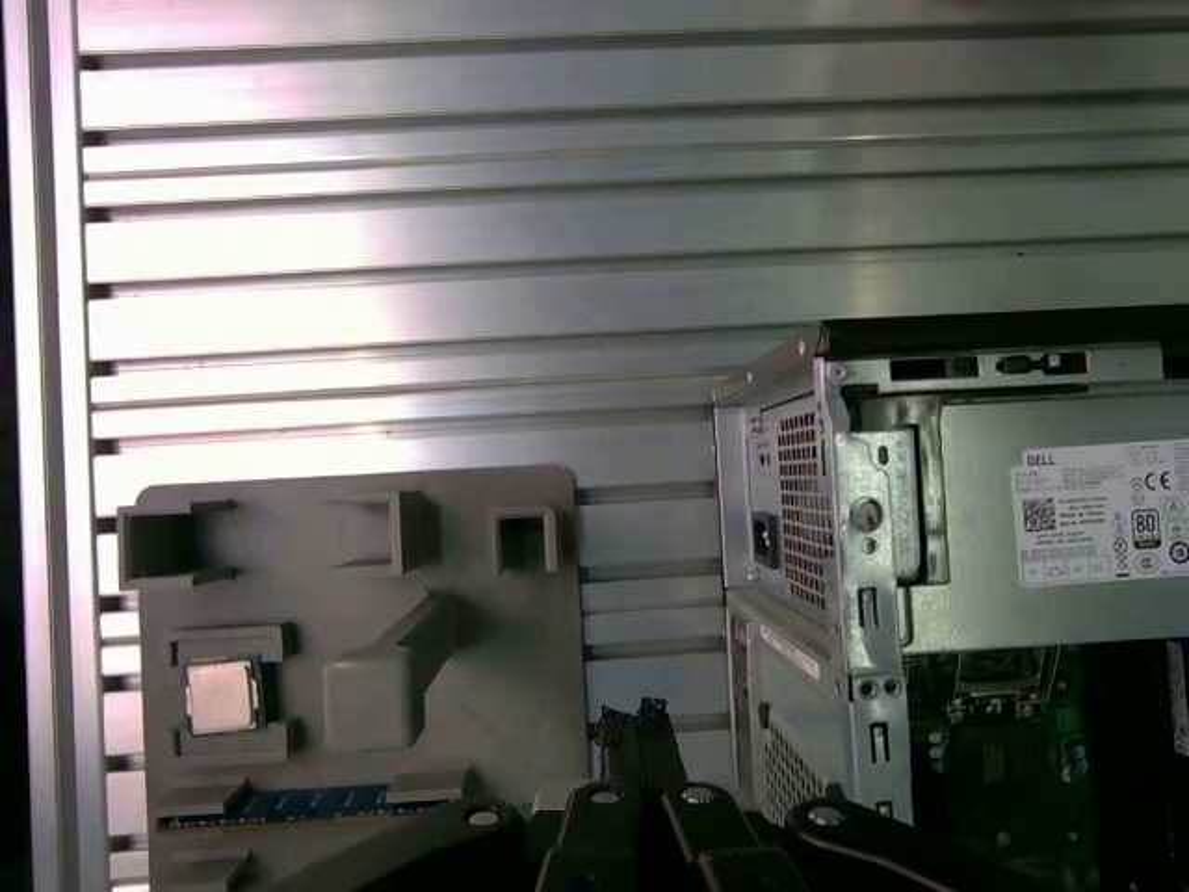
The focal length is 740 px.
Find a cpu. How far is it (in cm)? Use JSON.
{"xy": [225, 697], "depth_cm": 34.9}
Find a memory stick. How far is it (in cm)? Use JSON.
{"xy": [281, 805], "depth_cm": 34.8}
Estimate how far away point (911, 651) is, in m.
0.222
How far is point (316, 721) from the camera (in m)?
0.364
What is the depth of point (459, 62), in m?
0.384
